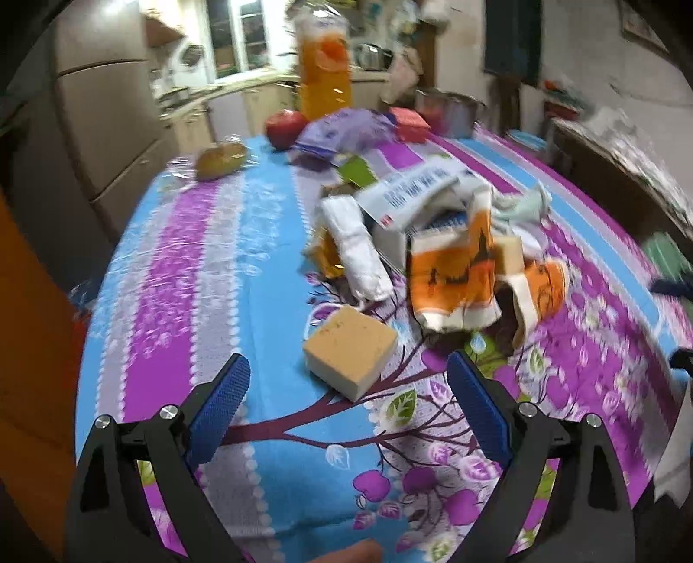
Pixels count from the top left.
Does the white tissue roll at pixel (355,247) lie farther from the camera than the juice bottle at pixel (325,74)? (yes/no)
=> no
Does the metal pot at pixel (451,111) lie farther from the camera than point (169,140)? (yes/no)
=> no
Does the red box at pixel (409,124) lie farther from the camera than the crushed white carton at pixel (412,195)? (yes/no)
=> yes
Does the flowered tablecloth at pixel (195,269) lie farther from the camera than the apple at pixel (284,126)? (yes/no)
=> no
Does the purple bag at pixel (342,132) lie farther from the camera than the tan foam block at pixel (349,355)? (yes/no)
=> yes
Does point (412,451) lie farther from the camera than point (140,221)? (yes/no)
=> no
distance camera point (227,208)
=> ~29.7cm
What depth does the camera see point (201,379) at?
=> ~15.8cm
